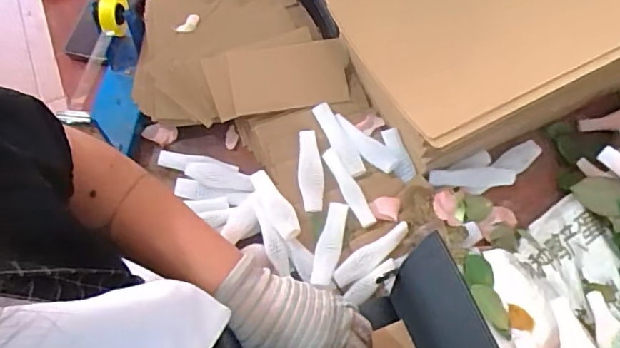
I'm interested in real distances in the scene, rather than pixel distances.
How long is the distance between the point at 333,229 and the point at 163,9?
334 millimetres

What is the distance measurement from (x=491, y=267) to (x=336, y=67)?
11.74 inches

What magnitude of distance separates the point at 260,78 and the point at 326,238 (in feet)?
0.68

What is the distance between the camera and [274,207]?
626mm

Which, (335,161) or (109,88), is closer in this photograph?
(335,161)

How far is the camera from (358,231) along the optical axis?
0.62m

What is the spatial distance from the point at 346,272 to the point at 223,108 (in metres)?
0.24

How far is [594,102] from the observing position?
2.433ft

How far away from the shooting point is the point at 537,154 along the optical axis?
2.204 ft

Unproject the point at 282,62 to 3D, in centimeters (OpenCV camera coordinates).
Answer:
(-3.3, -13.5, 67.6)

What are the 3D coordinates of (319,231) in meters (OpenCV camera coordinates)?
(0.011, 0.063, 0.609)

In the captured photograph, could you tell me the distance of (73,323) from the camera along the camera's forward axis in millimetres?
241

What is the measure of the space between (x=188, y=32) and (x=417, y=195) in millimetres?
331

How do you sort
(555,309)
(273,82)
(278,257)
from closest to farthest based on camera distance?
(555,309) < (278,257) < (273,82)

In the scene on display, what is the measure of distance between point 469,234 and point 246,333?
0.29 metres

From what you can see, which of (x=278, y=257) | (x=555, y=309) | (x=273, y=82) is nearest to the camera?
(x=555, y=309)

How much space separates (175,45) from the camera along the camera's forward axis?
655 mm

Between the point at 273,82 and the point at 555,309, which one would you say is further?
the point at 273,82

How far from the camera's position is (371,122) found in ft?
2.20

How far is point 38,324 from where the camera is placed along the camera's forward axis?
22.9 cm

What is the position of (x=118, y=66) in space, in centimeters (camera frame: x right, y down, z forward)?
(-24.8, -14.0, 72.4)

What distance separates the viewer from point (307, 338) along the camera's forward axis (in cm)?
42.9

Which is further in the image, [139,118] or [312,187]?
[139,118]
